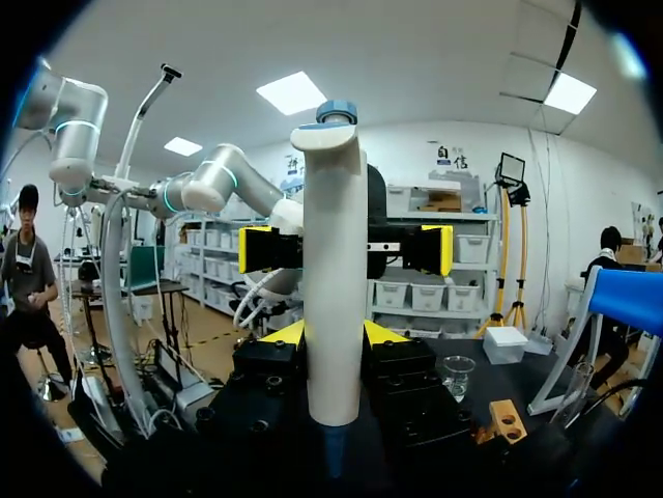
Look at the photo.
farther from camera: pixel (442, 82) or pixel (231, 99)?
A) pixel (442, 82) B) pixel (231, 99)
B

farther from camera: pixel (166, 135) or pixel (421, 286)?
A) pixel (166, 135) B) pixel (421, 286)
A

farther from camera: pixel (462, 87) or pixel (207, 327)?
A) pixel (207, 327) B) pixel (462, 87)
A

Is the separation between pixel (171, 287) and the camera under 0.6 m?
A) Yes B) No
B

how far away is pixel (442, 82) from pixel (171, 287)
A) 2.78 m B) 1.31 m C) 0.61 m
A

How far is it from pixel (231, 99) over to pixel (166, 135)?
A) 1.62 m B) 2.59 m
A

